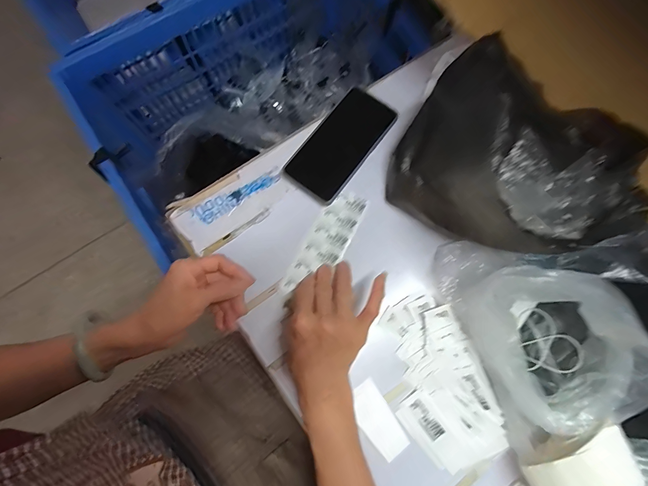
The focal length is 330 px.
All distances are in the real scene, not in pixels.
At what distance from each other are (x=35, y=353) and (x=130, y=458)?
0.136 meters

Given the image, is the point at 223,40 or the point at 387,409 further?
the point at 223,40

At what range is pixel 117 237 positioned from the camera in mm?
1181

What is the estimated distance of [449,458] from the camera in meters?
0.361

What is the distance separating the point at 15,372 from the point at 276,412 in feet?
0.884

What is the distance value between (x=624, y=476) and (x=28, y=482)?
476 millimetres

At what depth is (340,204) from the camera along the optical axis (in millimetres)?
427

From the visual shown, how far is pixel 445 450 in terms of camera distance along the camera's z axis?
1.183ft

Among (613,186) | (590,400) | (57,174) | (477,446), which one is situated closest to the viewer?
(613,186)

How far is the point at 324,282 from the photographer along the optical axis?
37.9 centimetres

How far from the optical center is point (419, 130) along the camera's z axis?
14.91 inches

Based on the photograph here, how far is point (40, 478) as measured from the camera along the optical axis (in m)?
0.196

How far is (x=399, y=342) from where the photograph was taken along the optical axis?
39.0cm

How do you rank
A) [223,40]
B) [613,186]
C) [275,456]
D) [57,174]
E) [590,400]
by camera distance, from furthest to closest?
[57,174], [223,40], [275,456], [590,400], [613,186]

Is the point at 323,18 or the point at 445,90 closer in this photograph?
the point at 445,90

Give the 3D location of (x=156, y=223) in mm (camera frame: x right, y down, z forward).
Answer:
(-416, -49, 825)

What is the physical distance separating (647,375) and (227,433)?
0.413m

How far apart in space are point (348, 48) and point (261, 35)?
27.3 cm

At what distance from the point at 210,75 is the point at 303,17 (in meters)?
0.344

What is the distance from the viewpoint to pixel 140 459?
0.267m

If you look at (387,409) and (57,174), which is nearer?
(387,409)

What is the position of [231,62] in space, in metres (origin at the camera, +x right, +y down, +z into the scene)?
(-0.292, -0.570, 1.045)

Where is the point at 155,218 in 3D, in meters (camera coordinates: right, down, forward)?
(-0.417, -0.060, 0.821)
